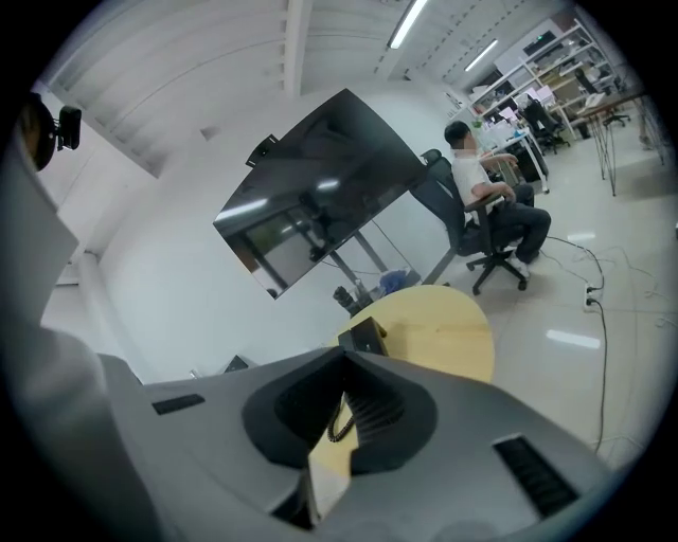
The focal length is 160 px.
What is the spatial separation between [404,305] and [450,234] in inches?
34.71

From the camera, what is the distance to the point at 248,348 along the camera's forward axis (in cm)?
114.3

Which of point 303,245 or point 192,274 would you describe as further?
point 192,274

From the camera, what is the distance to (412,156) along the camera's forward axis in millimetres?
671

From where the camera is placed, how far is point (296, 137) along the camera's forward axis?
0.702m

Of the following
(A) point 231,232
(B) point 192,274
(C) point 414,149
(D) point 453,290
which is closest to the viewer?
(D) point 453,290

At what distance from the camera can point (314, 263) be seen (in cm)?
89.1

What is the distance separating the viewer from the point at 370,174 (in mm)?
724

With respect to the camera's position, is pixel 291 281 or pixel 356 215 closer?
pixel 356 215

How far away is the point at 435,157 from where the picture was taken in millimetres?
1376

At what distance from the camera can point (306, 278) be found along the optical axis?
1262mm

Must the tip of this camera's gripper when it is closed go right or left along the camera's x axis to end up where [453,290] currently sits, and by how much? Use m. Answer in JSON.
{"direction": "right", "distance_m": 0.311}

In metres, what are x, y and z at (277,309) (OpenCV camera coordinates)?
(-0.509, 0.334, 1.207)

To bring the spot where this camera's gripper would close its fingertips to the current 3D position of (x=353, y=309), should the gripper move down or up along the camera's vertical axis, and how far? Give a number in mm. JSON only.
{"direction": "down", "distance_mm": 177}

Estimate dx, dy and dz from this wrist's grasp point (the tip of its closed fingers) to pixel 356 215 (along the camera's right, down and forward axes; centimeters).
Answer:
(8.9, -32.4, 68.6)

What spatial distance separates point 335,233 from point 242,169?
1.109 m

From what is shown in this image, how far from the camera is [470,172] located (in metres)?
0.656

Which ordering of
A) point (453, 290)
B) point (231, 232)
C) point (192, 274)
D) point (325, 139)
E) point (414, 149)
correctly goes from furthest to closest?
1. point (414, 149)
2. point (192, 274)
3. point (231, 232)
4. point (325, 139)
5. point (453, 290)

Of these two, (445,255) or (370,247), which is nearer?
(370,247)

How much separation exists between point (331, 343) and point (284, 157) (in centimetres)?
95.9

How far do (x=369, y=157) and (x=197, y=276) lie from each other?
4.929 ft

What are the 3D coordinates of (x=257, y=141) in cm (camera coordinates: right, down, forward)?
(-77.0, -118.6, 115.3)

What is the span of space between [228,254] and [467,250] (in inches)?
70.55

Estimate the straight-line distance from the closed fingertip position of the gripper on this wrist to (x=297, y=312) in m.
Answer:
1.227

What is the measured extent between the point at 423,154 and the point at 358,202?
1.536 meters

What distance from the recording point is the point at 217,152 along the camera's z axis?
1.060m

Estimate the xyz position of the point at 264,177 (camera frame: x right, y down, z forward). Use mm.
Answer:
(-430, -514, 779)
